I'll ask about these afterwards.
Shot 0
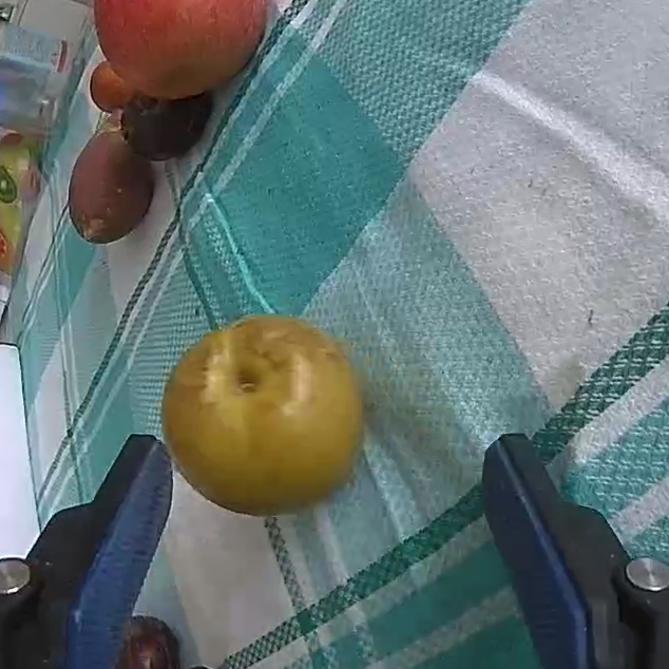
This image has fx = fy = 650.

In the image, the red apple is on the left.
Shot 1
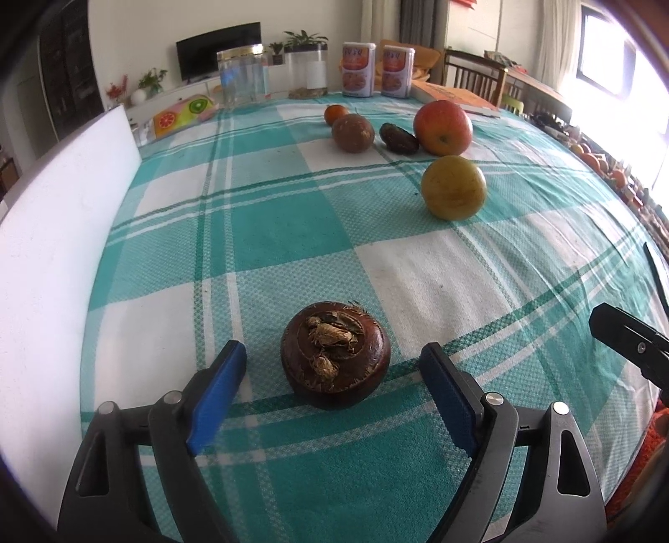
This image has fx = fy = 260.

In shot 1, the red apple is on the right.
